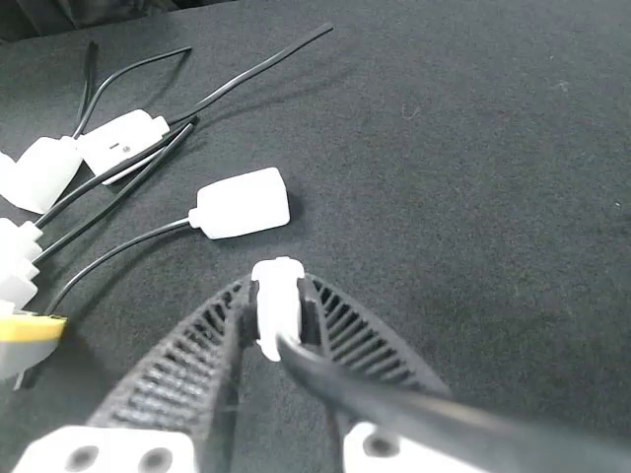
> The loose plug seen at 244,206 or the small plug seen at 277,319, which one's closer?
the small plug
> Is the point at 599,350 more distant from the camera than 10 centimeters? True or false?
true
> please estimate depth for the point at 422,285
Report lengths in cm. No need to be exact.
22 centimeters
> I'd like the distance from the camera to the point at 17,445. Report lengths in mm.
208 millimeters
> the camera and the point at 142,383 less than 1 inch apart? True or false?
false
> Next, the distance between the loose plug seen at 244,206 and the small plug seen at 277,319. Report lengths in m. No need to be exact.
0.12 meters
